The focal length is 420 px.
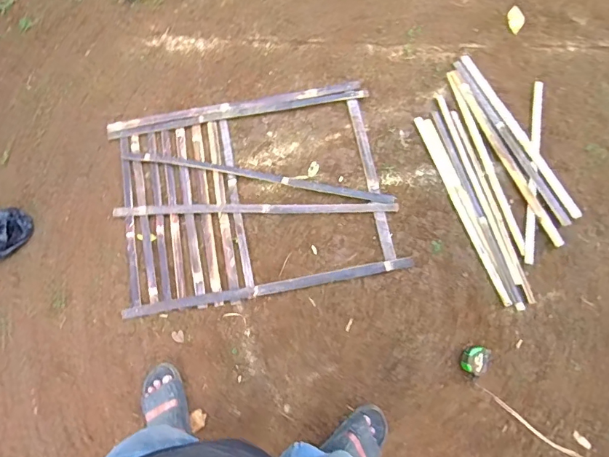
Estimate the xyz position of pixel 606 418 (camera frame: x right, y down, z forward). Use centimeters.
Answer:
(83.1, 52.5, 133.4)

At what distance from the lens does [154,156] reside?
4.477 feet

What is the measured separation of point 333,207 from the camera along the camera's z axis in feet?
4.52

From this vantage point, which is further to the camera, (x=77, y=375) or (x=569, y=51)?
(x=569, y=51)

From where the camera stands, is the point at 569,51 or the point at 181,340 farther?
the point at 569,51

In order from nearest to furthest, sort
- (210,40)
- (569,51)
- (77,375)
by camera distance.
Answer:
(77,375) < (210,40) < (569,51)

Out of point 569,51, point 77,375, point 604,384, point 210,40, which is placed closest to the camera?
point 77,375

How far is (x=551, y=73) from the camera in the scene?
5.328 feet

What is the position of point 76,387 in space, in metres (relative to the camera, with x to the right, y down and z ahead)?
(-0.679, 0.473, 1.213)

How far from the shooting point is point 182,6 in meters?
1.52

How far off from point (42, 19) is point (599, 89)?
2.06m

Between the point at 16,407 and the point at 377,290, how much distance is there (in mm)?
1133

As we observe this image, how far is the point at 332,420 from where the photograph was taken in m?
1.24

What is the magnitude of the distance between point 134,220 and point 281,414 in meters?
0.74

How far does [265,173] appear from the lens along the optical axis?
1.40m

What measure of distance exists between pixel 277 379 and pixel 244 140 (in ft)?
2.52

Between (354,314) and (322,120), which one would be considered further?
(322,120)

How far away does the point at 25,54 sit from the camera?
1.42 meters

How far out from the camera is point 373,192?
1420 mm

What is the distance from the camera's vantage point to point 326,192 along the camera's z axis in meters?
1.38

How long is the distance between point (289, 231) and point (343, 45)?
730 millimetres

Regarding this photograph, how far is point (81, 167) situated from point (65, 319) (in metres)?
0.50

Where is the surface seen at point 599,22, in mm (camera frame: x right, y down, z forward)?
(1100, -782, 1717)
